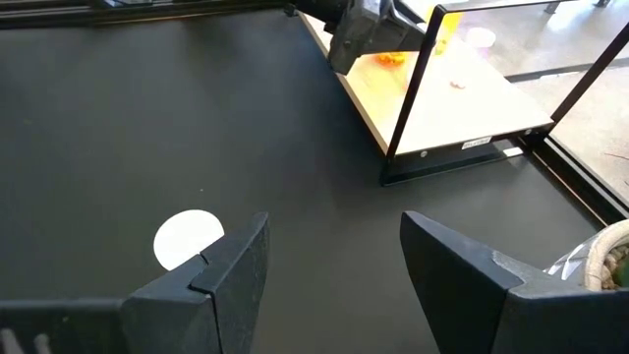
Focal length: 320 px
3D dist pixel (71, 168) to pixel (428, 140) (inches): 14.3
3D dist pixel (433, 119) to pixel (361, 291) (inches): 7.4
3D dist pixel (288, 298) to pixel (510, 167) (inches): 11.2
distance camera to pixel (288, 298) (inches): 10.0
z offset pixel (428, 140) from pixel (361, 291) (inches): 1.9
